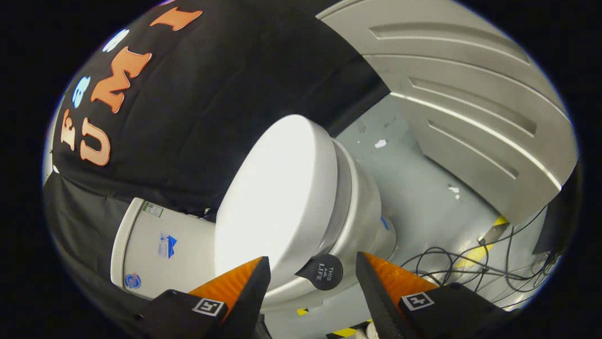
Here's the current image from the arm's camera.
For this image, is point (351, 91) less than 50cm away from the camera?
No
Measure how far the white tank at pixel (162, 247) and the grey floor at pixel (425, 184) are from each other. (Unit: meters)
0.843m
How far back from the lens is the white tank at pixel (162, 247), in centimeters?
36.8cm
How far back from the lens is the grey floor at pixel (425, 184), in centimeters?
51.2cm
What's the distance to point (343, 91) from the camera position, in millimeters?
876mm
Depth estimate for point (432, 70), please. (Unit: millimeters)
168mm
